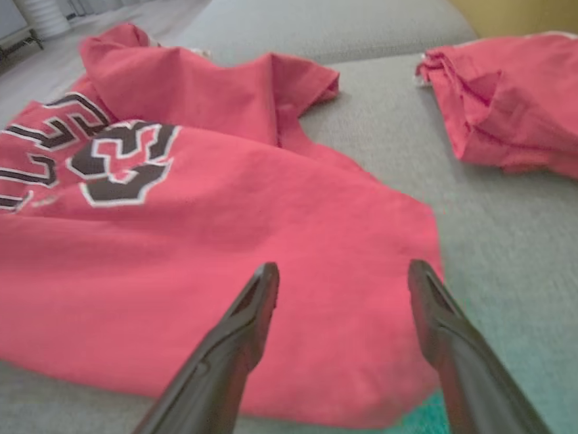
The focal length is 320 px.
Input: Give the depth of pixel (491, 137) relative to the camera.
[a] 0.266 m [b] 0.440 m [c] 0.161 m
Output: [c] 0.161 m
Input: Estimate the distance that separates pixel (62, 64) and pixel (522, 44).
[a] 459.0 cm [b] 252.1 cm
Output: [b] 252.1 cm
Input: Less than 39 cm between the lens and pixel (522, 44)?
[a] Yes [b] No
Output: [a] Yes
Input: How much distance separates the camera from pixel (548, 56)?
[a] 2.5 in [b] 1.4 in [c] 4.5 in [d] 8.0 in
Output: [d] 8.0 in
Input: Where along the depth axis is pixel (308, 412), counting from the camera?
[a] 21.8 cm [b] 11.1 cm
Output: [b] 11.1 cm
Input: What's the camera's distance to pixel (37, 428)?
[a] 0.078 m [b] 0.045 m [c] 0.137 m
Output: [c] 0.137 m
